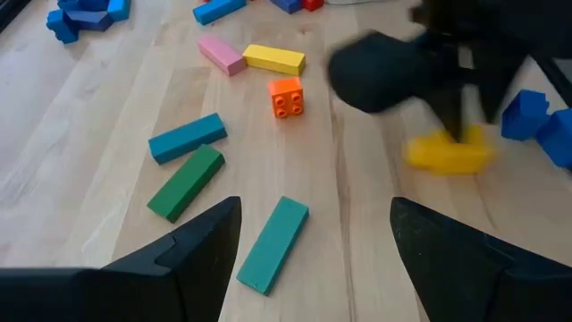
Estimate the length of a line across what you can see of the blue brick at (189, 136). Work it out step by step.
Actual size ≈ 7.2 cm
Edge pixels: (151, 153), (222, 123)
Apparent size = √((222 - 151)² + (153 - 123)²) = 77 px
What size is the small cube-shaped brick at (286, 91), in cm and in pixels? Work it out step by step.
Actual size ≈ 3.5 cm
Edge pixels: (284, 78), (290, 113)
Apparent size = √((290 - 284)² + (113 - 78)²) = 36 px
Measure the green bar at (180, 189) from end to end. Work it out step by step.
Actual size ≈ 7.4 cm
Edge pixels: (159, 215), (215, 149)
Apparent size = √((215 - 159)² + (215 - 149)²) = 87 px
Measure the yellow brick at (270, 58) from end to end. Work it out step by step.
Actual size ≈ 7.5 cm
Edge pixels: (243, 54), (304, 65)
Apparent size = √((304 - 243)² + (65 - 54)²) = 62 px
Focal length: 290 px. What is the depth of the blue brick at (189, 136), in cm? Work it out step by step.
Distance = focal length × actual size / apparent size = 290 × 7.2 / 77 = 27.1 cm
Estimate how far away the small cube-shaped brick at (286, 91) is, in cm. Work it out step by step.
Distance = focal length × actual size / apparent size = 290 × 3.5 / 36 = 28.2 cm
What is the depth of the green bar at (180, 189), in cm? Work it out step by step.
Distance = focal length × actual size / apparent size = 290 × 7.4 / 87 = 24.7 cm
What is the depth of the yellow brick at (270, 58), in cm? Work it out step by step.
Distance = focal length × actual size / apparent size = 290 × 7.5 / 62 = 35.1 cm
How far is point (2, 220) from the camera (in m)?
0.260
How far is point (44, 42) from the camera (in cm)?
41.5
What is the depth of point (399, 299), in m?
0.201
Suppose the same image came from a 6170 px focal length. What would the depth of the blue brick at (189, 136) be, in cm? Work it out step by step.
Distance = focal length × actual size / apparent size = 6170 × 7.2 / 77 = 576.9 cm
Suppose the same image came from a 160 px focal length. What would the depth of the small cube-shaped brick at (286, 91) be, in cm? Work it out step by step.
Distance = focal length × actual size / apparent size = 160 × 3.5 / 36 = 15.6 cm
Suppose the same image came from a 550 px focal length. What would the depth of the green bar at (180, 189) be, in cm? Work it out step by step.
Distance = focal length × actual size / apparent size = 550 × 7.4 / 87 = 46.8 cm
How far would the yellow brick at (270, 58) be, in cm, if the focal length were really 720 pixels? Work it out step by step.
Distance = focal length × actual size / apparent size = 720 × 7.5 / 62 = 87.1 cm
